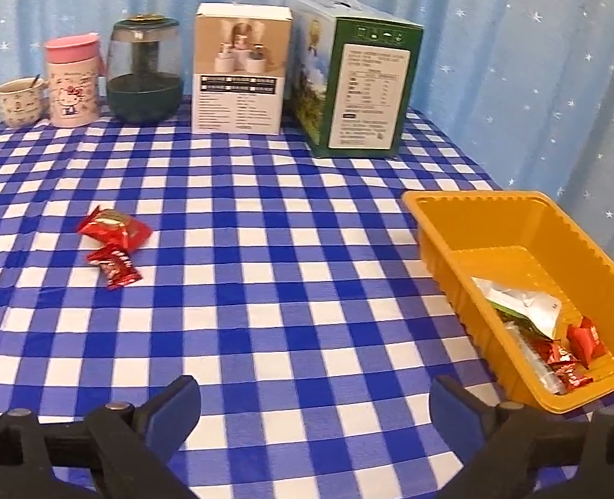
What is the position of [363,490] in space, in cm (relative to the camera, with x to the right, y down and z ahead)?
(3.7, 15.9, 26.7)

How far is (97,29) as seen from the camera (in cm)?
82.1

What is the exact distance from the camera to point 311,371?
34.4cm

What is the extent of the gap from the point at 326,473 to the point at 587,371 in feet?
0.902

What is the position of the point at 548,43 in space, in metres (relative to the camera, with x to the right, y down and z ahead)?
(0.506, -0.443, 0.788)

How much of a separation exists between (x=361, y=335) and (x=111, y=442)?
317 millimetres

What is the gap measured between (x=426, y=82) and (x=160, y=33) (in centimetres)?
55.7

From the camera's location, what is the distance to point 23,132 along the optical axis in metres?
0.603

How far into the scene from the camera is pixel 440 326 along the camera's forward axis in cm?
39.9

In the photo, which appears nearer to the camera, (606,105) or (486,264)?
(486,264)

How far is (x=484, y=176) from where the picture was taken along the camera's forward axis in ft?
2.118

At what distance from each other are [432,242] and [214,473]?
0.265 m

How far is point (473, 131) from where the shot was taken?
94.9 centimetres

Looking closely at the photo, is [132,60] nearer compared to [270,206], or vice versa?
[270,206]

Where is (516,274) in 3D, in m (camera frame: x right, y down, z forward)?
(0.239, 0.026, 0.476)

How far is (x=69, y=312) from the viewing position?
35.2cm

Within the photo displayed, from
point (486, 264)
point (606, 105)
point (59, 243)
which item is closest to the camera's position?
point (59, 243)

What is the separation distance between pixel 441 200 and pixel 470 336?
148mm

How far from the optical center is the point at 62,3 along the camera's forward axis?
0.783 m

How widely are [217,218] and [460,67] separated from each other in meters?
0.665

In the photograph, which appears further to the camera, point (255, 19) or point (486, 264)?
point (255, 19)

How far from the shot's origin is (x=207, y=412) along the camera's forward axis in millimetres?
301

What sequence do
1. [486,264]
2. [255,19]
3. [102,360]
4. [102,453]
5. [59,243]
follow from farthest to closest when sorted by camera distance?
1. [255,19]
2. [486,264]
3. [59,243]
4. [102,360]
5. [102,453]
